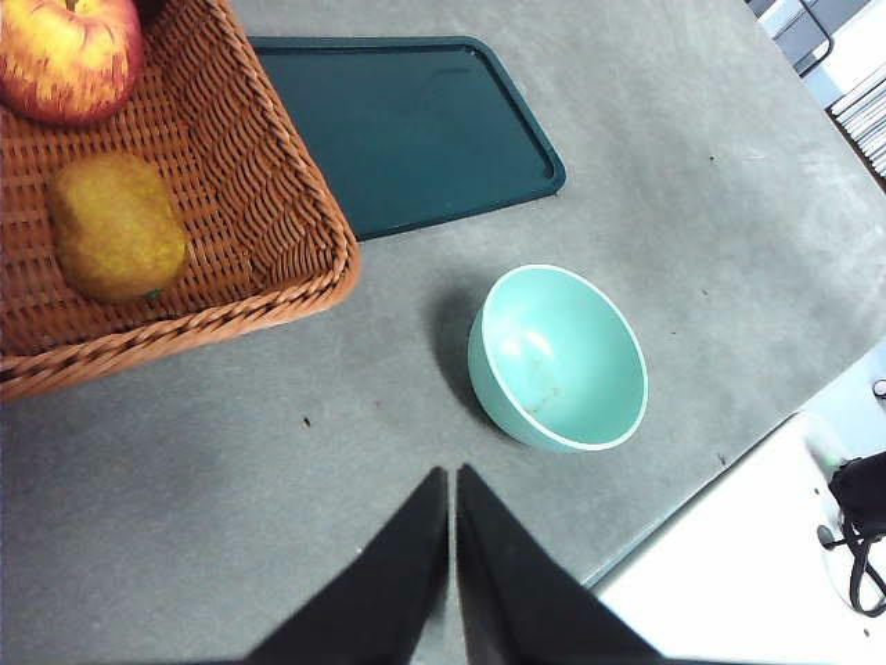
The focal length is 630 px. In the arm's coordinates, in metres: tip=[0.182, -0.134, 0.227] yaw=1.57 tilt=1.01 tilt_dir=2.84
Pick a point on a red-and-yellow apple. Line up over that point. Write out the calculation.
Red-and-yellow apple: at (72, 56)
Spot straight below the gripper: (258, 636)
Error right in the picture ~ -0.138 m
Error up in the picture ~ 0.222 m
Picture right, in the arm's axes = (cos(yaw), sin(yaw)) = (cos(1.57), sin(1.57)) = (0.001, 1.000)
Picture up, in the arm's axes = (-sin(yaw), cos(yaw)) = (-1.000, 0.001)
Move = error right * picture right + error up * picture up = -0.138 * (0.001, 1.000) + 0.222 * (-1.000, 0.001) = (-0.222, -0.138) m
Goal = tip + move = (0.182, -0.134) + (-0.222, -0.138) = (-0.040, -0.272) m
Length of the move = sqrt((-0.222)**2 + (-0.138)**2) = 0.261 m
Lined up to begin with (within 0.02 m)? 0.261 >= 0.02, so no
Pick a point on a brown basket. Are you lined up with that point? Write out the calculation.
Brown basket: at (274, 259)
Spot straight below the gripper: (258, 636)
Error right in the picture ~ -0.029 m, ignoring height (the point only appears right of the landing spot because of the viewpoint)
Error up in the picture ~ 0.181 m
Picture right, in the arm's axes = (cos(yaw), sin(yaw)) = (cos(1.57), sin(1.57)) = (0.001, 1.000)
Picture up, in the arm's axes = (-sin(yaw), cos(yaw)) = (-1.000, 0.001)
Move = error right * picture right + error up * picture up = -0.029 * (0.001, 1.000) + 0.181 * (-1.000, 0.001) = (-0.181, -0.029) m
Goal = tip + move = (0.182, -0.134) + (-0.181, -0.029) = (0.001, -0.163) m
Length of the move = sqrt((-0.181)**2 + (-0.029)**2) = 0.183 m
Lined up (within 0.02 m)? 0.183 >= 0.02, so no
